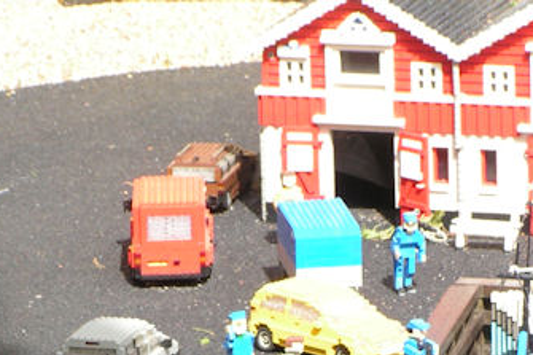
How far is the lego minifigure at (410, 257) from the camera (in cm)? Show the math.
Edge pixels: (405, 211), (411, 291)
Real size ≈ 9.5 cm
Size in the image = √((411 − 405)² + (291 − 211)²) = 80 px
Focal length ≈ 5270 px
Distance = focal length × real size / size in the image = 5270 × 9.5 / 80 = 625.8 cm
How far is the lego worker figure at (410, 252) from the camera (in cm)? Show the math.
Edge pixels: (406, 211), (411, 291)
Real size ≈ 9.5 cm
Size in the image = √((411 − 406)² + (291 − 211)²) = 80 px
Distance = focal length × real size / size in the image = 5270 × 9.5 / 80 = 625.8 cm
